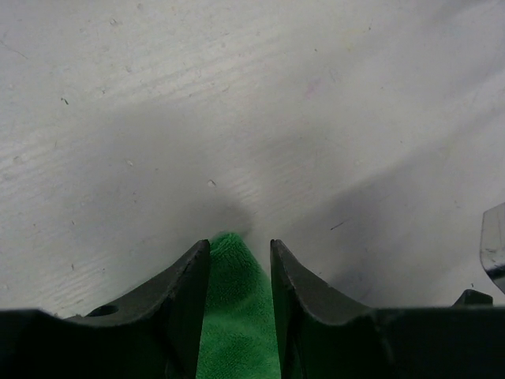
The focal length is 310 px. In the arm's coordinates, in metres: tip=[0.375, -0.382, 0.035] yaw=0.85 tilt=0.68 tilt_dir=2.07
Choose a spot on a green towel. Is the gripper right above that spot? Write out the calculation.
Green towel: pixel (239, 339)
Spot straight below the gripper: (232, 230)
Error right in the picture ≈ 0.002 m
Error up in the picture ≈ -0.062 m
Picture right, in the arm's axes = (cos(yaw), sin(yaw)) = (cos(0.85), sin(0.85)) = (0.660, 0.751)
Picture up, in the arm's axes = (-sin(yaw), cos(yaw)) = (-0.751, 0.660)
Move = error right · picture right + error up · picture up = 0.002 · (0.660, 0.751) + (-0.062) · (-0.751, 0.660) = (0.048, -0.039) m
Target = tip + move = (0.375, -0.382) + (0.048, -0.039) = (0.423, -0.421) m
Length of the move = √(0.048² + (-0.039)²) = 0.062 m
Lined up (within 0.02 m)? 0.062 ≥ 0.02, so no
